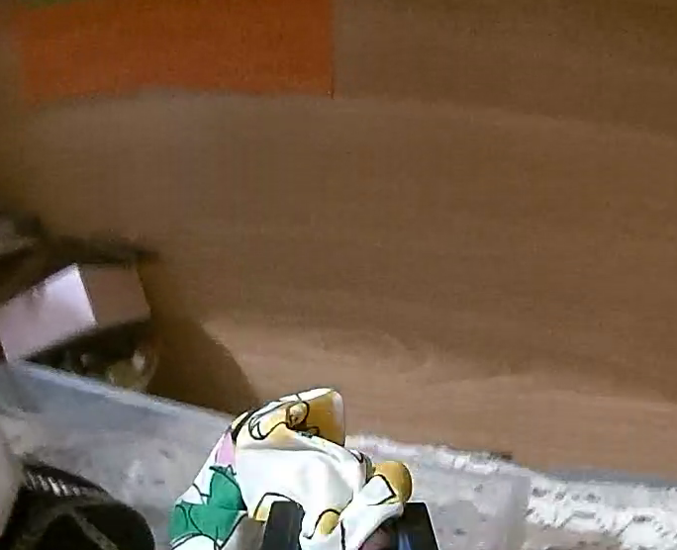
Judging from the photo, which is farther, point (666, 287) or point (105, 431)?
point (666, 287)

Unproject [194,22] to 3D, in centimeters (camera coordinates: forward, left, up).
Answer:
(32.0, 8.0, 14.6)

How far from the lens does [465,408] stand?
0.371 m

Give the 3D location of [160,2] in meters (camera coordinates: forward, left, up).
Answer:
(0.319, 0.100, 0.161)

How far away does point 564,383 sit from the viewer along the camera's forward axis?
353 millimetres

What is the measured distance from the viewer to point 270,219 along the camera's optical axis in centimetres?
35.5

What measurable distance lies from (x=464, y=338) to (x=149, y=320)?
0.661 feet

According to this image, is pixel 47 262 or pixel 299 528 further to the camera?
pixel 47 262

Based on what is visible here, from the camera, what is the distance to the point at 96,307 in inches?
12.55

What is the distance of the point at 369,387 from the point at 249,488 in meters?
0.261

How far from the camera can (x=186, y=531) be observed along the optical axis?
5.15 inches

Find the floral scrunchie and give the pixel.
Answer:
(299, 481)

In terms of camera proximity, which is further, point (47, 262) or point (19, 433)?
point (47, 262)

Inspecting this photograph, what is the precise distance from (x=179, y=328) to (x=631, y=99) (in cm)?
30.7

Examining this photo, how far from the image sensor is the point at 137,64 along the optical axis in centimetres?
33.5

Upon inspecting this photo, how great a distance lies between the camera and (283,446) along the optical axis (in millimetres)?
122

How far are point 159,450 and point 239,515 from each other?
0.706 feet

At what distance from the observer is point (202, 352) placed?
1.292 ft
